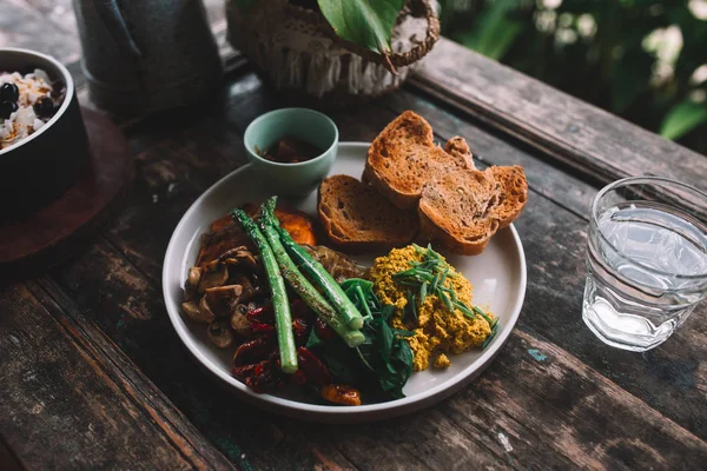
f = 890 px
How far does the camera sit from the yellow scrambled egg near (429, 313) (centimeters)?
62.2
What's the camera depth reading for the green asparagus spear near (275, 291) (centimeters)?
62.2
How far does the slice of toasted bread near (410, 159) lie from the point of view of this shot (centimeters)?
72.6
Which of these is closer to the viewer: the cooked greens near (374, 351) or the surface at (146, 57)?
cooked greens near (374, 351)
